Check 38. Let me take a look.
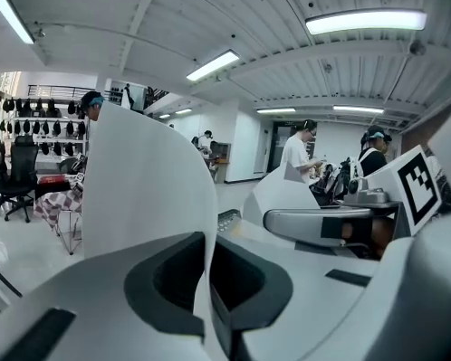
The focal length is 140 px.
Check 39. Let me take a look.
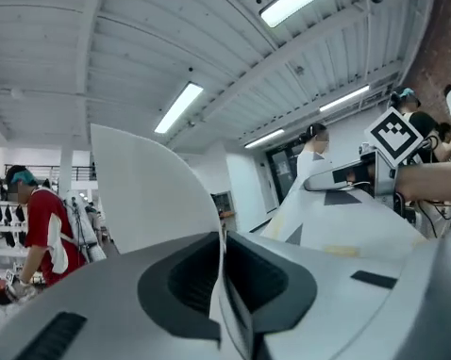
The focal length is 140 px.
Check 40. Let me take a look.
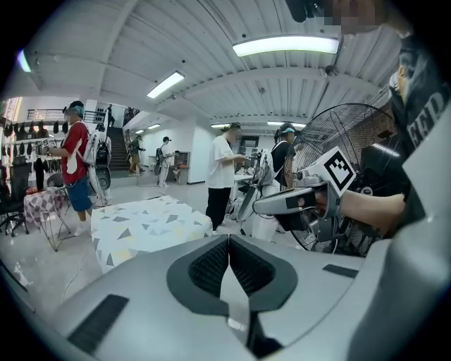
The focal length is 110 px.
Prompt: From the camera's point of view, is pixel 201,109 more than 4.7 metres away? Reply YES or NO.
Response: NO

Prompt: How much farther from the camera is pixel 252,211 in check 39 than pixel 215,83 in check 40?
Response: 2.43 metres

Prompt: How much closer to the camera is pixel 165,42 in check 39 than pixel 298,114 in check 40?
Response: 1.56 metres

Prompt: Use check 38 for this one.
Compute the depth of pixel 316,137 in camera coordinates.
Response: Roughly 4.45 metres

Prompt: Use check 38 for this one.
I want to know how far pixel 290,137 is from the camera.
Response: Roughly 1.50 metres

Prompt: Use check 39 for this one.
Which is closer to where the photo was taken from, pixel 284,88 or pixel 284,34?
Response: Pixel 284,34

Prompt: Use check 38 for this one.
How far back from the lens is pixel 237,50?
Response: Roughly 1.79 metres

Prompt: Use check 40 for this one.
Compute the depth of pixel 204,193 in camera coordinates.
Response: Roughly 3.46 metres

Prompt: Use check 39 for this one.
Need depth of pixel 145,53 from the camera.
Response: Roughly 1.14 metres

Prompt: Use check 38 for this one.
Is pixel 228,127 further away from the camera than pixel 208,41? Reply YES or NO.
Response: YES

